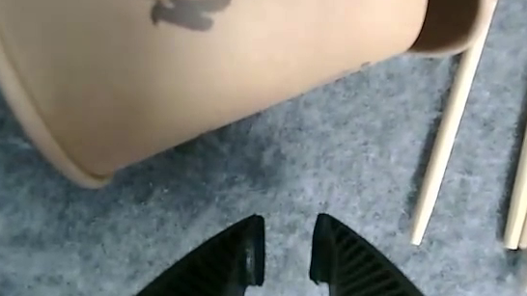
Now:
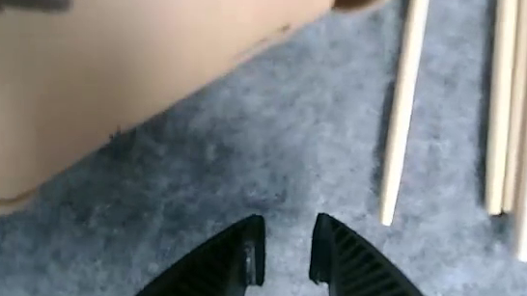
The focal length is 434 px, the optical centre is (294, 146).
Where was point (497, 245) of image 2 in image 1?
[509, 276]
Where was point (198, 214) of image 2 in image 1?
[247, 210]
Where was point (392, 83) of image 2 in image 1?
[438, 118]
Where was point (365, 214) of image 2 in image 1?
[396, 232]
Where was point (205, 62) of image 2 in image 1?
[297, 83]
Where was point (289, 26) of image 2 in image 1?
[368, 61]
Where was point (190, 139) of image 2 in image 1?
[250, 142]
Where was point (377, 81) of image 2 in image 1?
[424, 115]
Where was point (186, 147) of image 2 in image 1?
[245, 147]
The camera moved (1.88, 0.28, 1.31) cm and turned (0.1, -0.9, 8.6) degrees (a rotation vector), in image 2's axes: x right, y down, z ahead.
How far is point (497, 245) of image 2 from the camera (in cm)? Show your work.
In image 1: (509, 276)
Lens distortion: small
Corrected for the turn = (509, 276) rotated by (-0.1, 0.9, -8.6) degrees = (535, 243)
Parallax in x = 535 - 497 = 38 px
Pixels from centre = 535 - 294 = 241 px
Depth = (focal length · move right - pixels from centre · move ahead) / parallax = (434 · 1.88 - 241 · 1.31) / 38 = (815.92 - 315.71) / 38 = 500.21 / 38 = 13.2 cm
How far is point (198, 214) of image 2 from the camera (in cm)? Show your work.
In image 1: (247, 210)
Lens distortion: small
Corrected for the turn = (247, 210) rotated by (-0.1, 0.9, -8.6) degrees = (264, 216)
Parallax in x = 264 - 198 = 66 px
Pixels from centre = 264 - 294 = -30 px
Depth = (focal length · move right - pixels from centre · move ahead) / parallax = (434 · 1.88 - (-30) · 1.31) / 66 = (815.92 - (-39.3)) / 66 = 855.22 / 66 = 13.0 cm
